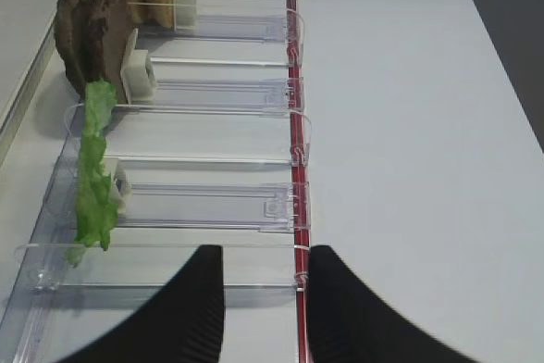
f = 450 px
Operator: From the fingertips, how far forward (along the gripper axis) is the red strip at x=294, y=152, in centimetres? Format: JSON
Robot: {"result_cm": 24.5}
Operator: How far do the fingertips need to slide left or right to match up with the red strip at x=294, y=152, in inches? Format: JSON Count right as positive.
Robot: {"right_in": 0.9}
